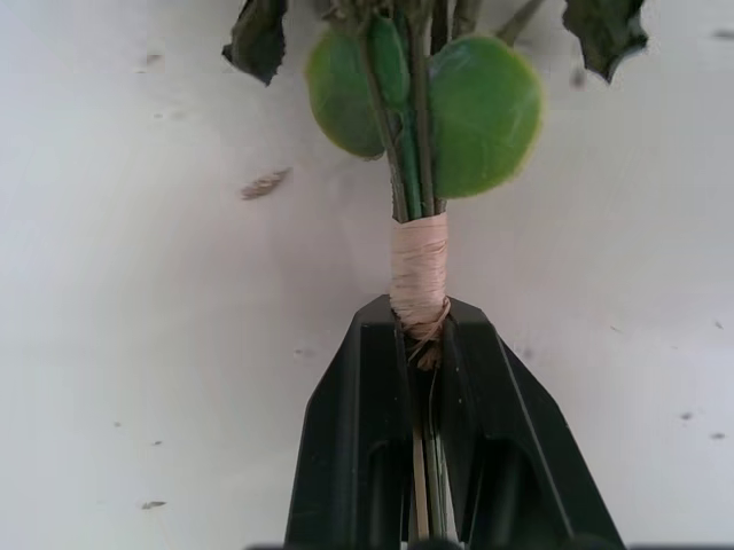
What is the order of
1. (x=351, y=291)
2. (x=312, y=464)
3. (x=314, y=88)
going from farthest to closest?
(x=351, y=291)
(x=314, y=88)
(x=312, y=464)

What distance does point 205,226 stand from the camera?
0.107 m

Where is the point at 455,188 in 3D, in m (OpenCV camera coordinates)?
(0.015, -0.016, 0.079)

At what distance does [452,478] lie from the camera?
7.4cm

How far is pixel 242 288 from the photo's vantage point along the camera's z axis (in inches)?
4.20

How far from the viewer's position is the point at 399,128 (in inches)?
3.03

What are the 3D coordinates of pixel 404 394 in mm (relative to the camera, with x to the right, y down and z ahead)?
(5, 17, 66)

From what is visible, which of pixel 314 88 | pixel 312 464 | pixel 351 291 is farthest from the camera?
pixel 351 291

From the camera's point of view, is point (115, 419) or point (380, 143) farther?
point (115, 419)

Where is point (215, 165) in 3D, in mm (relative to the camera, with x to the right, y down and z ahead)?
(-36, -27, 106)

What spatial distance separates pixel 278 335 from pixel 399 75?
0.205 ft

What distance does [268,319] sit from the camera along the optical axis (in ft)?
0.349

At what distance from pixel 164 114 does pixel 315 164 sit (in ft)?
0.125

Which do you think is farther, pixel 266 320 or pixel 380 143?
pixel 266 320

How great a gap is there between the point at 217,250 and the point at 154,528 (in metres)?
0.071

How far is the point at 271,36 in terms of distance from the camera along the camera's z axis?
87 millimetres

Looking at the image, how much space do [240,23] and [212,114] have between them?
0.027 metres

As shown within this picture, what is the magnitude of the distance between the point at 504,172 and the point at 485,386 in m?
0.036

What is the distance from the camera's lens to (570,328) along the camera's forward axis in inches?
4.20

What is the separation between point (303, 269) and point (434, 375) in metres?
0.040

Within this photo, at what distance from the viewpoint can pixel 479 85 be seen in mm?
74

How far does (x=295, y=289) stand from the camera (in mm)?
106

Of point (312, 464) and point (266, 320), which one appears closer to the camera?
point (312, 464)
